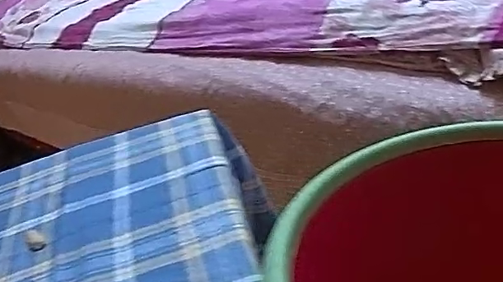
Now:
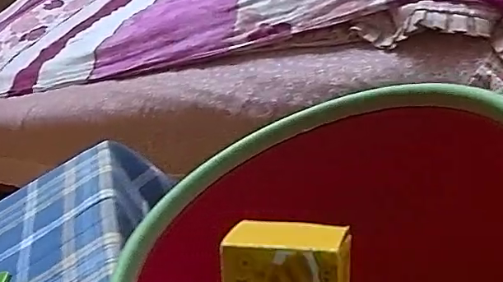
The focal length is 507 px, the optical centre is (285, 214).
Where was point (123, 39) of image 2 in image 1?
[193, 17]
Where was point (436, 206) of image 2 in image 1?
out of view
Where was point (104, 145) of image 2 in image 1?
[206, 114]
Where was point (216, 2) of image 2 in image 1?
[301, 2]
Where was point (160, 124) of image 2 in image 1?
[222, 107]
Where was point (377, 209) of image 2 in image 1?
[487, 227]
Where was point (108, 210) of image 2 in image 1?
[225, 177]
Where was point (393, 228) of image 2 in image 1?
[494, 248]
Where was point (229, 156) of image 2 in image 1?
[382, 150]
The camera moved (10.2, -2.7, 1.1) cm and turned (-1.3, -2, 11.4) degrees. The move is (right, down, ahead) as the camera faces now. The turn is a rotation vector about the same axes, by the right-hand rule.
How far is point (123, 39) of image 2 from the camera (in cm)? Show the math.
Same point in image 1: (193, 17)
Lens distortion: too large to triangulate
Depth ~ 96.3 cm
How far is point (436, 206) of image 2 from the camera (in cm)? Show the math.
Same point in image 1: out of view, so can't triangulate
Depth ~ 32.6 cm
